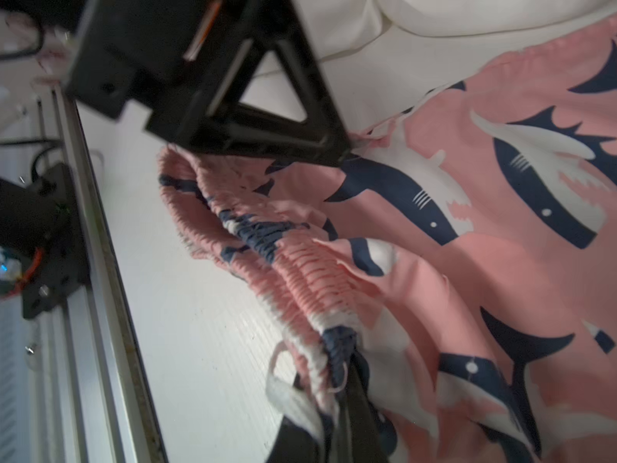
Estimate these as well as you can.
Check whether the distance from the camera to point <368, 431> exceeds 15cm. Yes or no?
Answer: no
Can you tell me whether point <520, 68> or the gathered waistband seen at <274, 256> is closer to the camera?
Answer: the gathered waistband seen at <274, 256>
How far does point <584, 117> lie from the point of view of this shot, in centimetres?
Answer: 18.1cm
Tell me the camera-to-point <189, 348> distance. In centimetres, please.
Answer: 21.7cm
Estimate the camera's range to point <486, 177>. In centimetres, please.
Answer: 18.2cm
